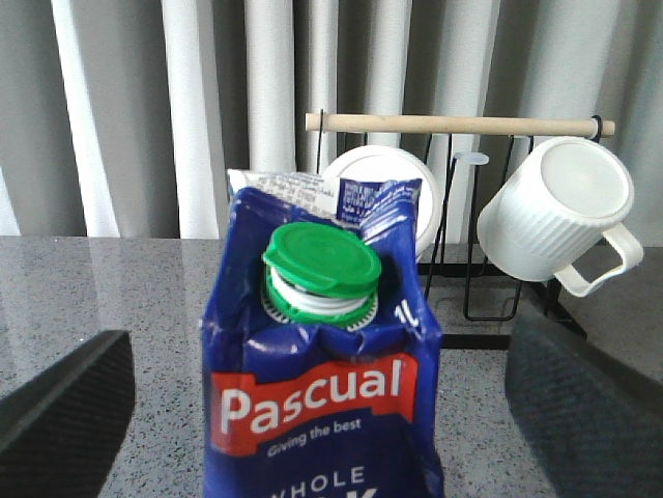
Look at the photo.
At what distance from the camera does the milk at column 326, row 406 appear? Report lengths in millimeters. ~128 mm
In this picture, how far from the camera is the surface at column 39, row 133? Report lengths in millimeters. ~571 mm
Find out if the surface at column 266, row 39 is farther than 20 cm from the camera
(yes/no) yes
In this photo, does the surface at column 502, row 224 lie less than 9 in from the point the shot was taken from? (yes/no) no
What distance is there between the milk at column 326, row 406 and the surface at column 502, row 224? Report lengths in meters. ~0.298 m
